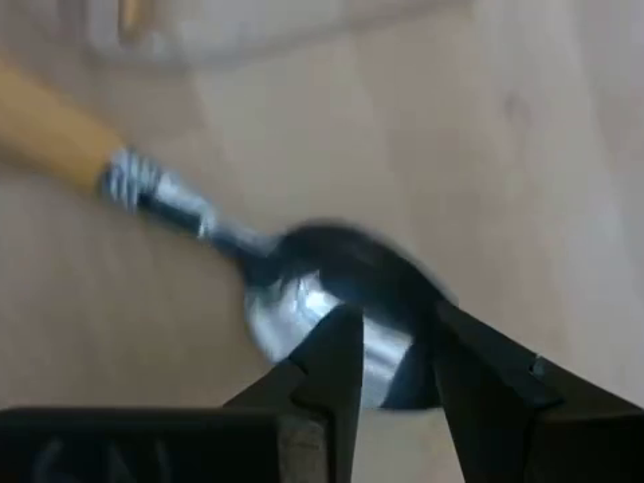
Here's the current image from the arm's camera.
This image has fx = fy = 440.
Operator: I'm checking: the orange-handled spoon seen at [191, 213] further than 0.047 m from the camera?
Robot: yes
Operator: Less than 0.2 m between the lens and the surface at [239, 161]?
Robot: yes
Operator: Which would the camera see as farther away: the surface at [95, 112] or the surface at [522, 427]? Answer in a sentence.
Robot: Between the surface at [95, 112] and the surface at [522, 427], the greater distance from the camera belongs to the surface at [95, 112].
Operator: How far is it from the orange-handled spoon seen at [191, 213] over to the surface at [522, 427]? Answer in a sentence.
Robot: The orange-handled spoon seen at [191, 213] and the surface at [522, 427] sit about 0.081 m from each other.
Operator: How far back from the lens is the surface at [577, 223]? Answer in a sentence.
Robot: The estimated depth of the surface at [577, 223] from the camera is 0.156 m.
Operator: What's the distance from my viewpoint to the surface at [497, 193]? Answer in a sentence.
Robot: The estimated depth of the surface at [497, 193] from the camera is 0.142 m.
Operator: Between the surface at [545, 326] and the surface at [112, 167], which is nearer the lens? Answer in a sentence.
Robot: In this photo, of the surface at [112, 167] and the surface at [545, 326], the one closer to the camera is the surface at [112, 167].
